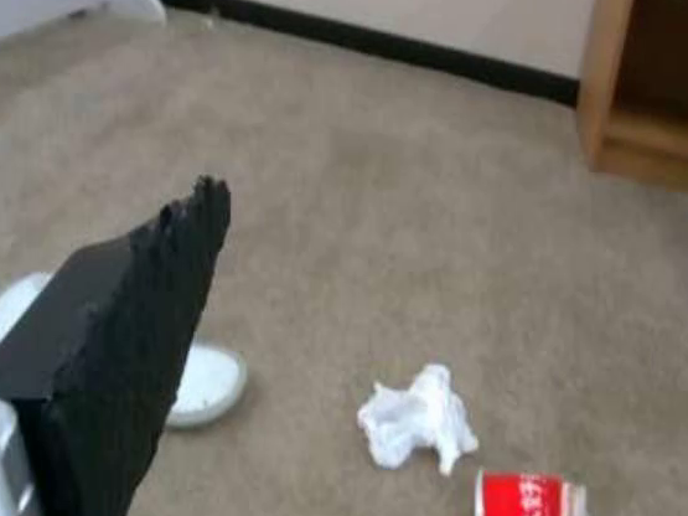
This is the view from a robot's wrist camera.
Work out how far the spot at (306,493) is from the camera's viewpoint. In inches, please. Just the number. 21.4
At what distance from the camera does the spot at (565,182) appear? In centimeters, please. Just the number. 106.1
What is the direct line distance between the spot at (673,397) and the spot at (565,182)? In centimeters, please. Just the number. 45.8
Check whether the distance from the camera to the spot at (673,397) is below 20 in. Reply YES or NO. NO
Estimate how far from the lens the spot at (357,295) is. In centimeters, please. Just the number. 75.7
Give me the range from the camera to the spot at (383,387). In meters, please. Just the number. 0.632
